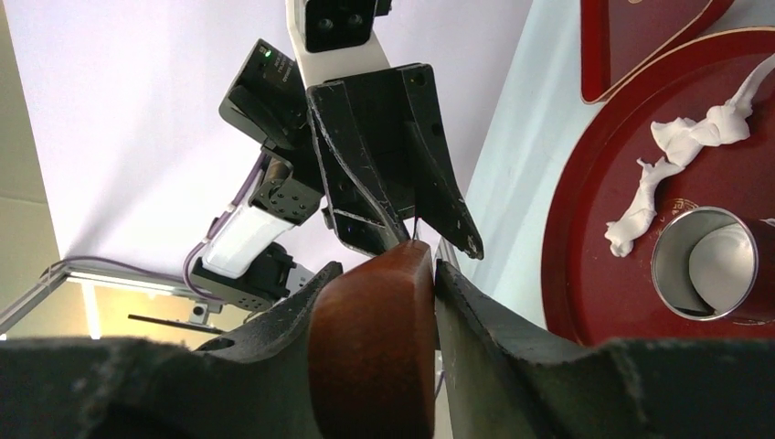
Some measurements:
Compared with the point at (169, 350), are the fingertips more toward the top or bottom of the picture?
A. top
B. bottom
A

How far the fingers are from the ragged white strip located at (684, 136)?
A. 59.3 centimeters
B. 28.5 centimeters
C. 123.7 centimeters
B

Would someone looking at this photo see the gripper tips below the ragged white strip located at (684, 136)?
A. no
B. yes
B

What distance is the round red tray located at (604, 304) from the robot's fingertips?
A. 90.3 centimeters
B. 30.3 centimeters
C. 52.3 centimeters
B

